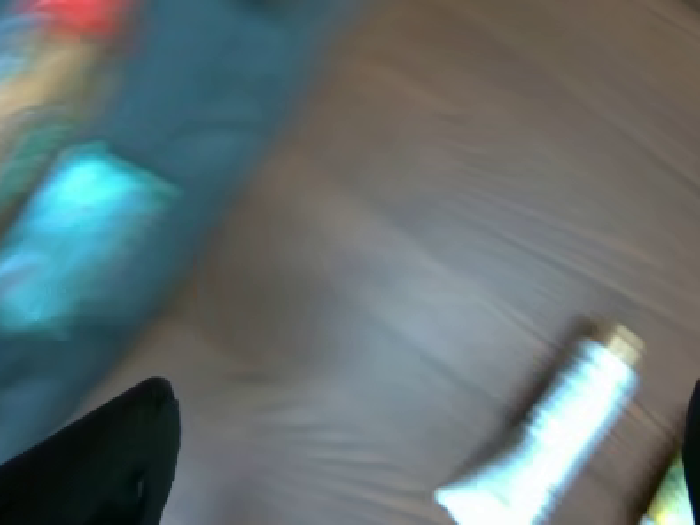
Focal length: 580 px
<question>Operator check: the tube at (553, 428) left or right of TCP?</question>
<answer>Right.</answer>
<question>How far forward, along the gripper's axis, is the tube at (553, 428) from the tips of the jaws (m)?</question>
<answer>0.290 meters.</answer>
<question>Is it an upward or downward move in the gripper's image to point at the tube at (553, 428)?</question>
<answer>Down.</answer>
